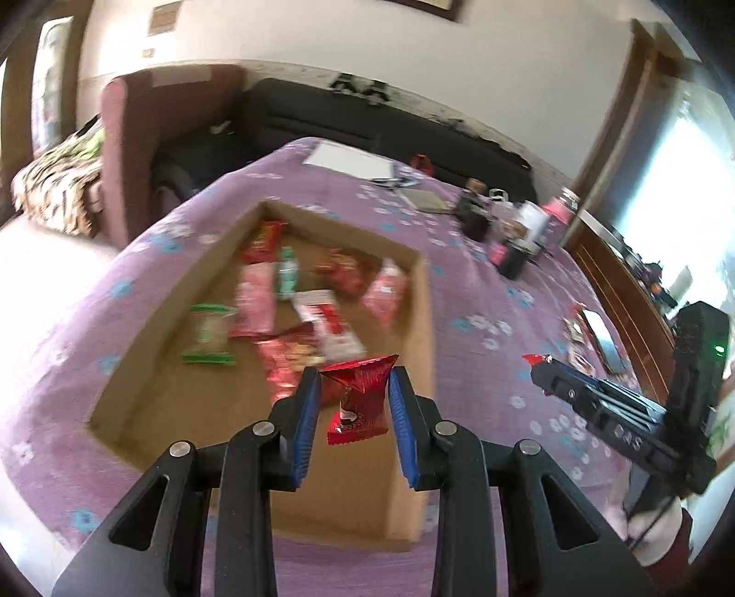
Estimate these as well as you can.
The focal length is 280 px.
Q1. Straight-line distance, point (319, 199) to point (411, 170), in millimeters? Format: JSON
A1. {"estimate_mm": 373}

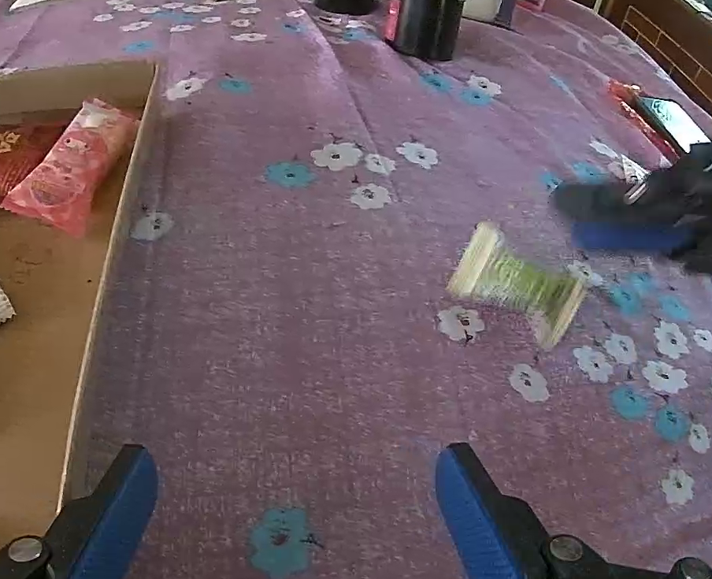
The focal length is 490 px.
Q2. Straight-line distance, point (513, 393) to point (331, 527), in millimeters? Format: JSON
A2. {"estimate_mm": 90}

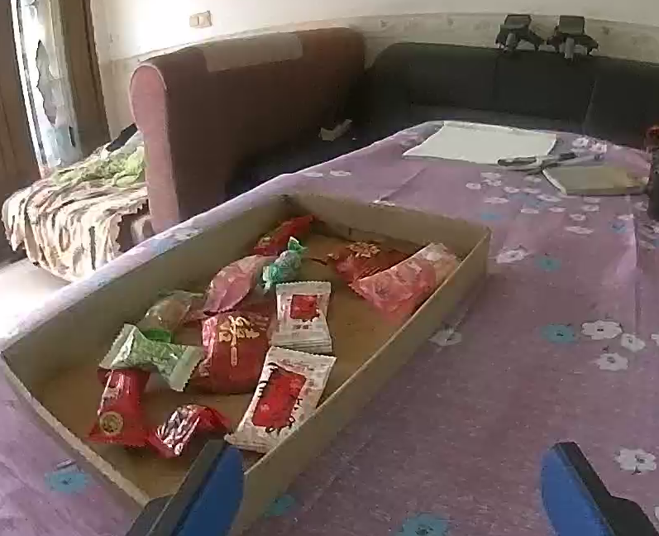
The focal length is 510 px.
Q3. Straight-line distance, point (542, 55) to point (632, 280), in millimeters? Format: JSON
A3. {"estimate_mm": 1442}

